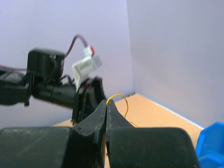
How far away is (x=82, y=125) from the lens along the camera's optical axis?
0.08 m

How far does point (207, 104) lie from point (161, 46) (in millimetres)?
293

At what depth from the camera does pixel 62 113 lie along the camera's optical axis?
71.9cm

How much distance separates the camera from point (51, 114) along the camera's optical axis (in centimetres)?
69.2

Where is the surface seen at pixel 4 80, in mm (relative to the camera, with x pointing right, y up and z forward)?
(-207, 8, 261)

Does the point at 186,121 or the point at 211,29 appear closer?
the point at 211,29

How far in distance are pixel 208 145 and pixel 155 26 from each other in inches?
19.39

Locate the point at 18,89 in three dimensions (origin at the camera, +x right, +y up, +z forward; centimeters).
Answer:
(-18.6, -0.9, 26.9)

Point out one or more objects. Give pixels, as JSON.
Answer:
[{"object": "yellow cable", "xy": [127, 103]}]

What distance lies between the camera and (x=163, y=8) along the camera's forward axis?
538 millimetres

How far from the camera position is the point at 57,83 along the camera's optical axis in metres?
0.30

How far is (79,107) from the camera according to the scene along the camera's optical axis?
0.28 metres

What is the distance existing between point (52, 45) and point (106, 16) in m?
0.30

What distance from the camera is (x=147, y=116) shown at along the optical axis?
2.120 feet

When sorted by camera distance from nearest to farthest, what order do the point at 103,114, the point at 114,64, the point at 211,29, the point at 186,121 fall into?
1. the point at 103,114
2. the point at 211,29
3. the point at 186,121
4. the point at 114,64

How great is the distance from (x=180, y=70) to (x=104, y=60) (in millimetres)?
383

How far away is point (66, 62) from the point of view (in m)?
0.66

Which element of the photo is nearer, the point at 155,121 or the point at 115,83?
the point at 155,121
